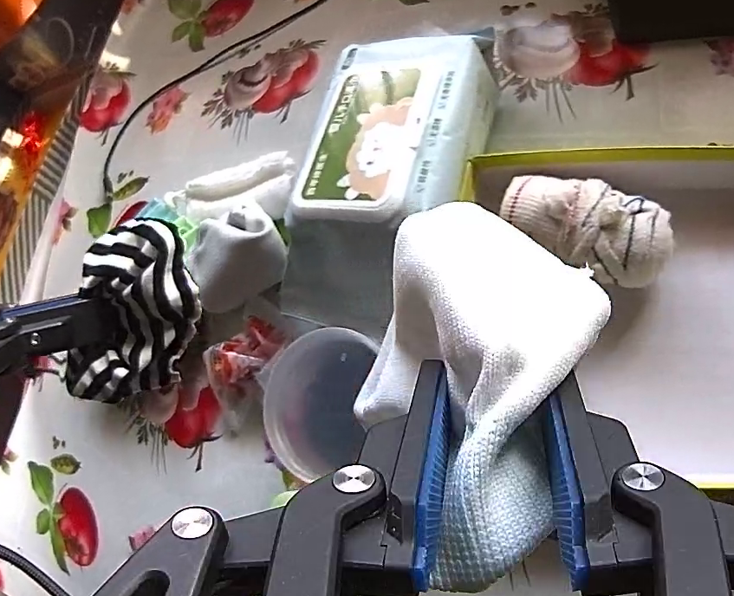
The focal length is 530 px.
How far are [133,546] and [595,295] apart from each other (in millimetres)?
381

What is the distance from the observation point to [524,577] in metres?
0.22

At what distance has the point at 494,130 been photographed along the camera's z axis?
301 millimetres

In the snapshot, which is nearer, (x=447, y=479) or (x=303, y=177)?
(x=447, y=479)

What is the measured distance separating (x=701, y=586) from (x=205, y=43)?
1.872 feet

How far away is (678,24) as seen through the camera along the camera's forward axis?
256mm

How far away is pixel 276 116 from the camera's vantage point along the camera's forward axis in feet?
1.29

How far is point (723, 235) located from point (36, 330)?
1.031ft

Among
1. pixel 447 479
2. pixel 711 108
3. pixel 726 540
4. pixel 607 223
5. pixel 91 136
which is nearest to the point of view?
pixel 726 540

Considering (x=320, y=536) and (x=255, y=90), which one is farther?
(x=255, y=90)

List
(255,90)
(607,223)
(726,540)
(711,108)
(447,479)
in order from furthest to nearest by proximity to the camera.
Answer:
(255,90) > (711,108) > (607,223) > (447,479) > (726,540)

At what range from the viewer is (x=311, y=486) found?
85mm

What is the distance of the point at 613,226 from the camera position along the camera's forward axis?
0.21 meters

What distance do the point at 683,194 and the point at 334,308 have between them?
0.19 metres

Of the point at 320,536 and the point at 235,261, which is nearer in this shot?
the point at 320,536

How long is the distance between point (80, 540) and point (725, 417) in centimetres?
47.4

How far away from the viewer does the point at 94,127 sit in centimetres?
49.9

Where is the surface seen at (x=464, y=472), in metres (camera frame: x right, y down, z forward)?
(0.018, 0.034, 0.098)

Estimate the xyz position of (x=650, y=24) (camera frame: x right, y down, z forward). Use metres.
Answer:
(0.170, -0.170, 0.264)

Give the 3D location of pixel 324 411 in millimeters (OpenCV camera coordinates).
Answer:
(-20, 50, 233)

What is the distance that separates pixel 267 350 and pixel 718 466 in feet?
0.80

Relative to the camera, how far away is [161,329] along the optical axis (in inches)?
8.33

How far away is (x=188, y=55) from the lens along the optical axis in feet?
1.63
